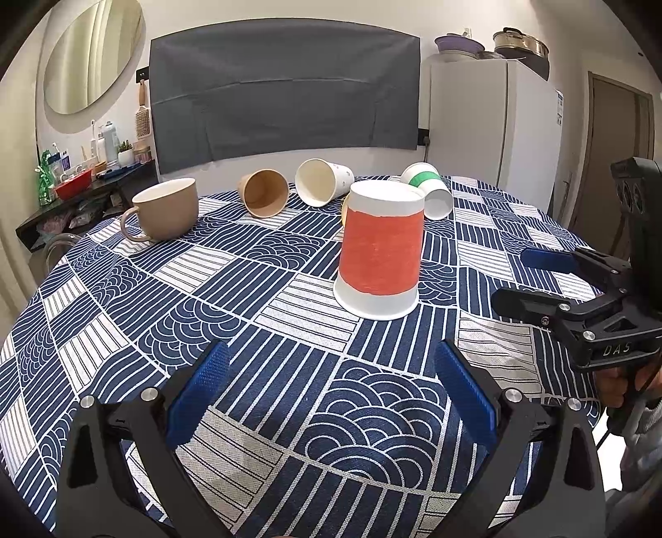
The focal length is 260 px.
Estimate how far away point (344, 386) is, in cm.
14.3
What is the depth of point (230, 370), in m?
0.15
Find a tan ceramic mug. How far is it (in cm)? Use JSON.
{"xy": [166, 208], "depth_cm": 27.0}
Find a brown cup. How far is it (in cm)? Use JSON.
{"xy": [263, 191], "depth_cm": 36.9}
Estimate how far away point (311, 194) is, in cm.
39.3
